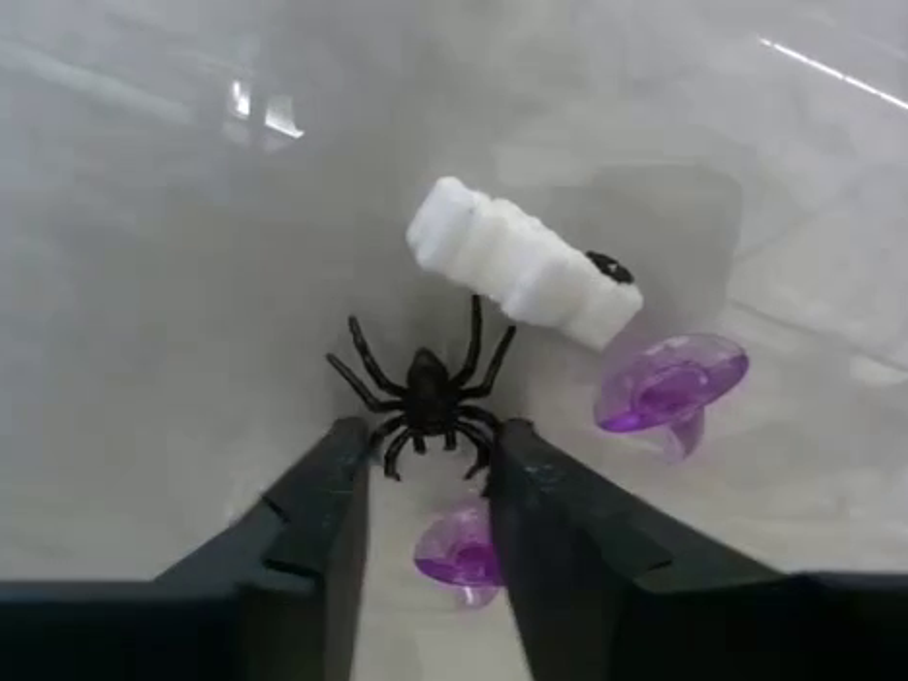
<question>With y measured upward from the image's bottom edge, is the y of the black spider at (425,404) less than the y of the white trinket at (526,266)?</question>
<answer>yes</answer>
<question>In a NumPy image array indexed as img[row, col] with row 0 at the top, is the row index of the white trinket at (526,266) larger than that of the black spider at (425,404)?</question>
<answer>no</answer>
